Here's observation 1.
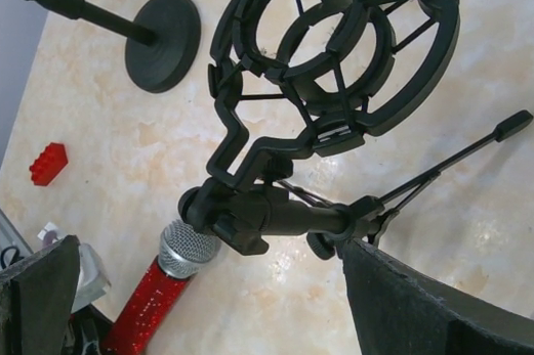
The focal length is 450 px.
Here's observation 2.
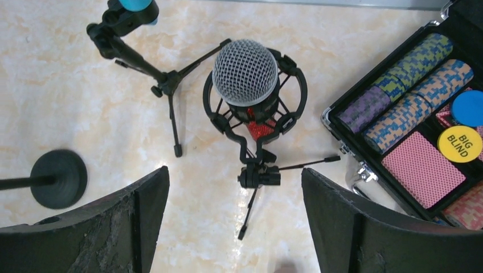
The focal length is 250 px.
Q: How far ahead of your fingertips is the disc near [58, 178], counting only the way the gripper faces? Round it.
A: 15 centimetres
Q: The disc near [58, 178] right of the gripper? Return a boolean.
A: False
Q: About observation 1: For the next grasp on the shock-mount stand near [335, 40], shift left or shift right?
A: Right
